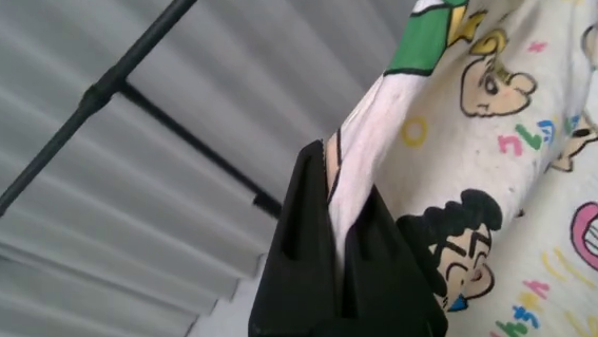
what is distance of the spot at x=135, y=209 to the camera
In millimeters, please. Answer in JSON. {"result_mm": 1385}
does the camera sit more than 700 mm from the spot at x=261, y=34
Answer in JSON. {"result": true}
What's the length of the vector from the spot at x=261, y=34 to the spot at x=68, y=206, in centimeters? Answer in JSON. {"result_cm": 97.1}
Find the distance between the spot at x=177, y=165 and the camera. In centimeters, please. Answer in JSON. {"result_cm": 136.3}
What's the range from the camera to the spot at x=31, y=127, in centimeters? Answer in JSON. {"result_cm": 113.7}
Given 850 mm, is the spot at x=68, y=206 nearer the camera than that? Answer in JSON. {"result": false}
